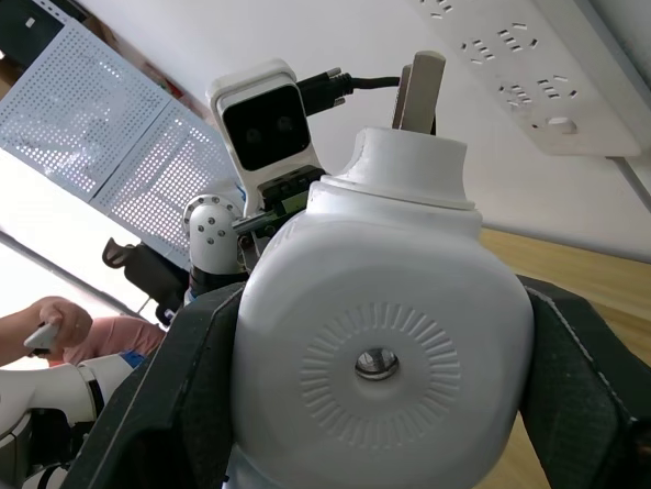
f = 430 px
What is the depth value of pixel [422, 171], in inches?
3.2 inches
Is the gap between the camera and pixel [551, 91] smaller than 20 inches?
yep
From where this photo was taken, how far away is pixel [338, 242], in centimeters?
7.5 centimeters
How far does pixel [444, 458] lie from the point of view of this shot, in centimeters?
8.0 centimeters
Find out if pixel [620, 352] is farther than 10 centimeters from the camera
nope
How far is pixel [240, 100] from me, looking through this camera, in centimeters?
22.0 centimeters
